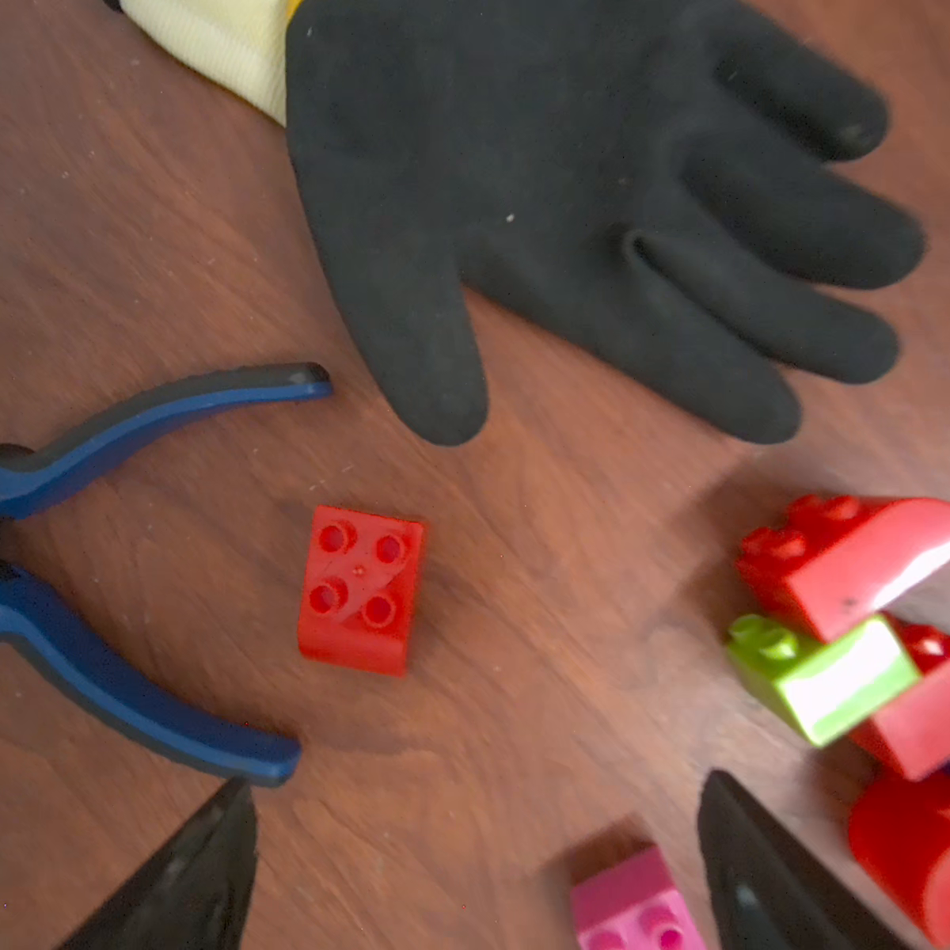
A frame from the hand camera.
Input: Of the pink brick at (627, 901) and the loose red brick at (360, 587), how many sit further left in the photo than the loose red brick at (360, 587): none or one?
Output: None.
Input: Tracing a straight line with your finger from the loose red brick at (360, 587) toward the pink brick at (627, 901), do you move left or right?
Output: Right.
